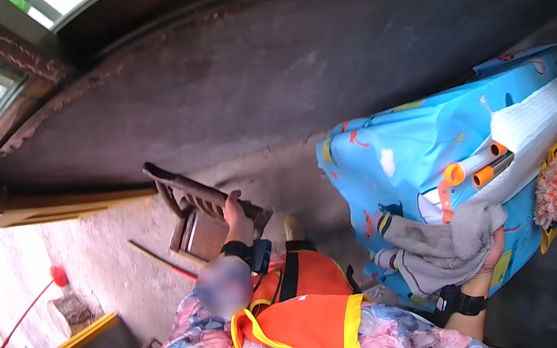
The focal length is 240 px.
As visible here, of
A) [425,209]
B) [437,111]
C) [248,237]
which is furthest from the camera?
[248,237]

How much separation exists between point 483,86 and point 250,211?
55.5 cm

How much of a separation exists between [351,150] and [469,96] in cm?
33.5

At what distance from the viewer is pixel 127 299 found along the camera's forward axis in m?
1.27

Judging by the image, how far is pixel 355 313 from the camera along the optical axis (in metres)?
0.24

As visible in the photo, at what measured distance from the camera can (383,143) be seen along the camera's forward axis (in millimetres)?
414

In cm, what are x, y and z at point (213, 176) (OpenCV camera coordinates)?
(-34.2, 2.0, 123.8)

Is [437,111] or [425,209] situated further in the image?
[425,209]

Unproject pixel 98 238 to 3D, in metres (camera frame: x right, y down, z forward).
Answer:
(-1.210, 0.486, 1.264)

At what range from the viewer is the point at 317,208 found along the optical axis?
1.22 m

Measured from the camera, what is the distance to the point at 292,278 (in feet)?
1.60

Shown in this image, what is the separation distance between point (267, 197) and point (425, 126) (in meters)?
1.00

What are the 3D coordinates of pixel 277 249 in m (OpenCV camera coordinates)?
(-0.006, 0.404, 1.238)

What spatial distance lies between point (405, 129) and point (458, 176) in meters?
0.12

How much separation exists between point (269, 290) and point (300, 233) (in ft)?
2.70

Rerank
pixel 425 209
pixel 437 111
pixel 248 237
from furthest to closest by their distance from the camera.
pixel 248 237
pixel 425 209
pixel 437 111

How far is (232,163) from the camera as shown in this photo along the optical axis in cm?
125.3

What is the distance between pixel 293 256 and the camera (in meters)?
0.60

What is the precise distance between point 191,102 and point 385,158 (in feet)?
1.20

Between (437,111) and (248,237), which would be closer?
(437,111)

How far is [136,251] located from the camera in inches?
50.03

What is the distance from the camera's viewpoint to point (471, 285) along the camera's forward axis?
11.08 inches
